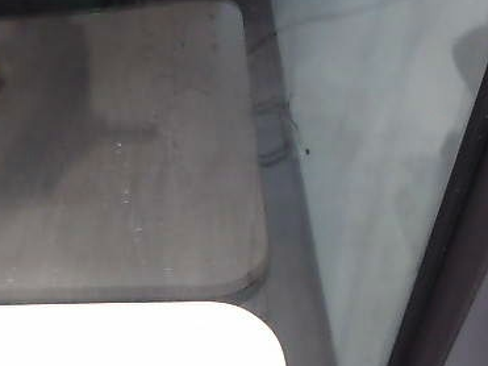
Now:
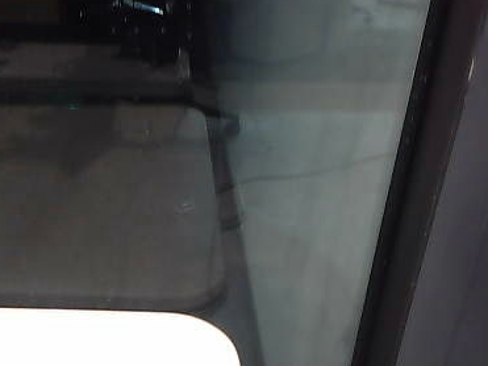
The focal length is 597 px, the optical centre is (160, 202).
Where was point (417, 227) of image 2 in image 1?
[484, 233]
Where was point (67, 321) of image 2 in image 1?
[106, 323]
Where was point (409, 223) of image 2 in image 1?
[475, 223]
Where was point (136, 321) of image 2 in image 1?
[175, 318]
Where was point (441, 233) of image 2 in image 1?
out of view
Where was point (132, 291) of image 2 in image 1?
[169, 277]
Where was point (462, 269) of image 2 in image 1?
out of view
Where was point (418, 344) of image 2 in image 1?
[477, 339]
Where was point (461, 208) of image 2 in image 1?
out of view
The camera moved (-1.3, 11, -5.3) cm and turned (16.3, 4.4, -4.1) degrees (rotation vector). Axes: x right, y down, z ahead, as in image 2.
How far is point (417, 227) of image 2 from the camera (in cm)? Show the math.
In image 1: (484, 233)
Lens distortion: small
Without the rotation = (484, 233) rotated by (-16.3, -4.4, 4.1) degrees = (435, 429)
Shift in y = 429 - 227 = 202 px
Pixels from centre = 429 - 202 = 227 px
Depth = (focal length * move down - pixels from centre * move ahead) / shift = (597 * 11 - 227 * (-5.3)) / 202 = (6567 - (-1203.1)) / 202 = 7770.1 / 202 = 38.5 cm
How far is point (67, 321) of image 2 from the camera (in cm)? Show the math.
In image 1: (106, 323)
Lens distortion: small
Without the rotation = (106, 323) rotated by (-16.3, -4.4, 4.1) degrees = (35, 512)
Shift in y = 512 - 321 = 191 px
Pixels from centre = 512 - 202 = 310 px
Depth = (focal length * move down - pixels from centre * move ahead) / shift = (597 * 11 - 310 * (-5.3)) / 191 = (6567 - (-1643)) / 191 = 8210 / 191 = 43.0 cm
